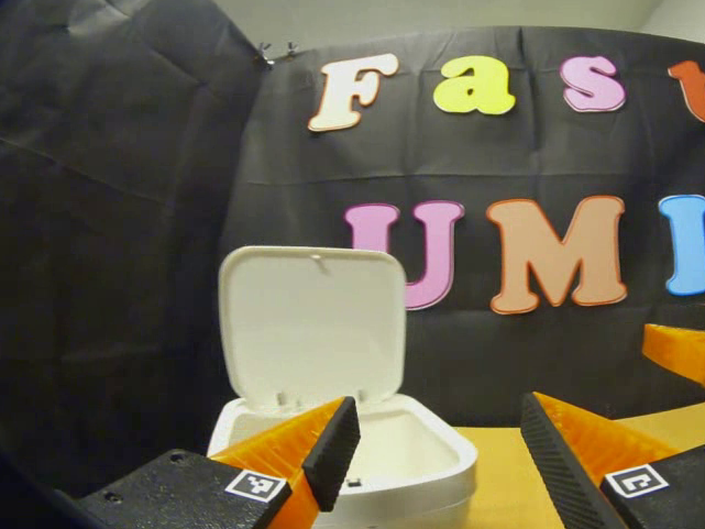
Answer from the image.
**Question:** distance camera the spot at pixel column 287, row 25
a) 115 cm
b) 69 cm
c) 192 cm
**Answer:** c)

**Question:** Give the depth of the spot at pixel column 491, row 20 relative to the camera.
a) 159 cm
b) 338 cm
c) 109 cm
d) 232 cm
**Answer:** a)

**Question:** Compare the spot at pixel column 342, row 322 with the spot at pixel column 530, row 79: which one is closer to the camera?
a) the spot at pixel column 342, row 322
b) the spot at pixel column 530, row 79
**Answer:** a)

